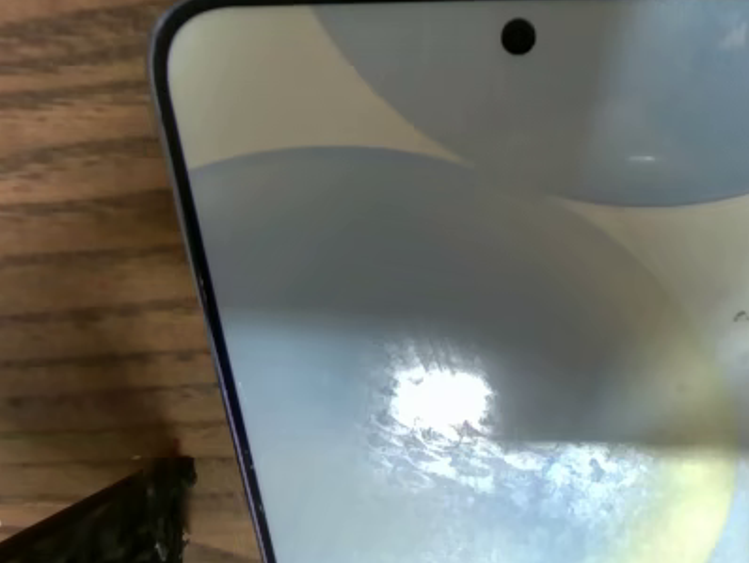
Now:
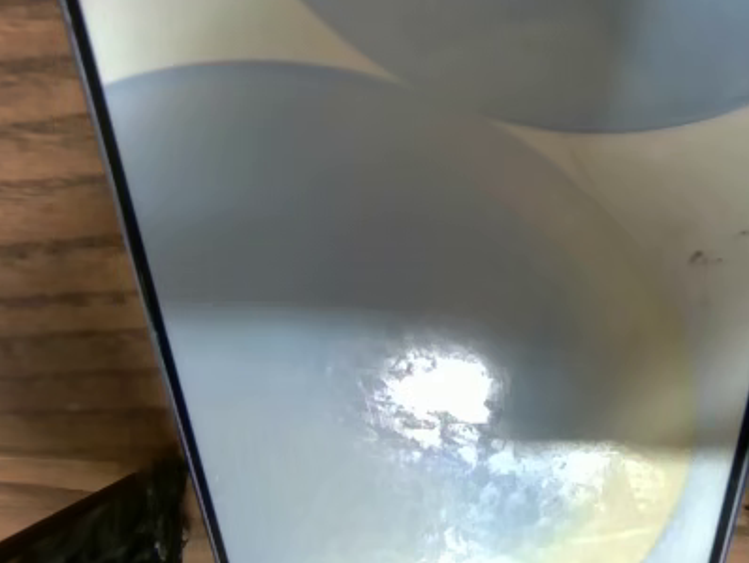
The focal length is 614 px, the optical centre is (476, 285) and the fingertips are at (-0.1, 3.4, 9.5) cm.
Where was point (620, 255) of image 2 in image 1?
[664, 310]
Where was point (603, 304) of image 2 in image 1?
[647, 355]
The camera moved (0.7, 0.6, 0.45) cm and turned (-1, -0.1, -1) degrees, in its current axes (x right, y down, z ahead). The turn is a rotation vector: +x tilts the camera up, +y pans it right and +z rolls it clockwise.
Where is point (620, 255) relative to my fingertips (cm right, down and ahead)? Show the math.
Same point in image 1: (664, 310)
Lens distortion: small
Corrected for the turn = (664, 310) rotated by (1, 0.1, 1) degrees = (665, 303)
Shift in y = 303 − 255 = 48 px
Pixels from centre = 303 − 285 = 18 px
Depth = (focal length × move down − pixels from centre × move ahead) ÷ shift = (614 × 0.6 − 18 × 0.45) ÷ 48 = (368.4 − 8.1) ÷ 48 = 360.3 ÷ 48 = 7.5 cm
Right of the camera = (x − centre x) × depth ÷ focal length = (620 − 476) × 7.5 ÷ 614 = 1.8 cm
Down from the camera = (y − centre y) × depth ÷ focal length = (255 − 285) × 7.5 ÷ 614 = -0.4 cm
From the fingertips = (right, down, depth) − fingertips = (1.8, -0.4, 7.5) − (-0.1, 3.4, 9.5) = (1.9, -3.8, -2.0) cm
Is that point where the fingertips would close? no
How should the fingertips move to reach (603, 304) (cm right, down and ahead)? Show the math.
Same point in image 1: (647, 355)
Lens distortion: small
Corrected for the turn = (647, 355) rotated by (1, 0.1, 1) degrees = (647, 347)
Shift in x = 647 − 603 = 44 px
Pixels from centre = 647 − 476 = 171 px
Depth = (focal length × move right − pixels from centre × move ahead) ÷ shift = (614 × 0.7 − 171 × 0.45) ÷ 44 = (429.8 − 76.95) ÷ 44 = 352.85 ÷ 44 = 8.0 cm
Right of the camera = (x − centre x) × depth ÷ focal length = (603 − 476) × 8.0 ÷ 614 = 1.7 cm
Down from the camera = (y − centre y) × depth ÷ focal length = (304 − 285) × 8.0 ÷ 614 = 0.2 cm
From the fingertips = (right, down, depth) − fingertips = (1.7, 0.2, 8.0) − (-0.1, 3.4, 9.5) = (1.8, -3.2, -1.5) cm
Is that point where the fingertips would close? no
